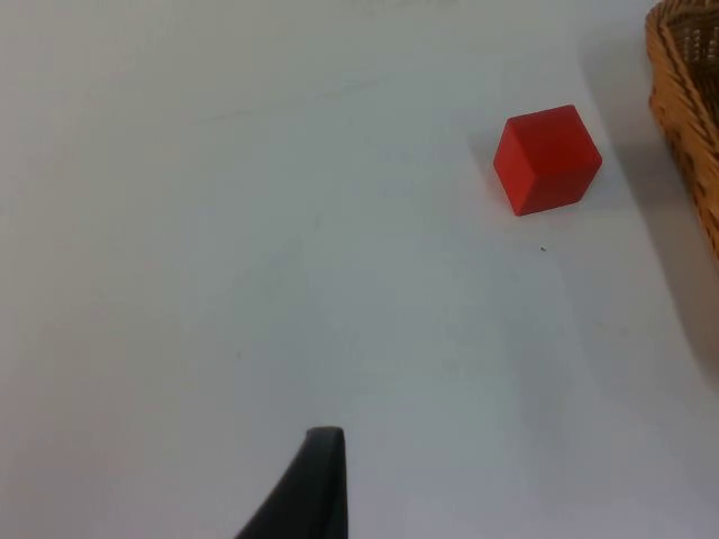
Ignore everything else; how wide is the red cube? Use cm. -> About 6.8 centimeters.
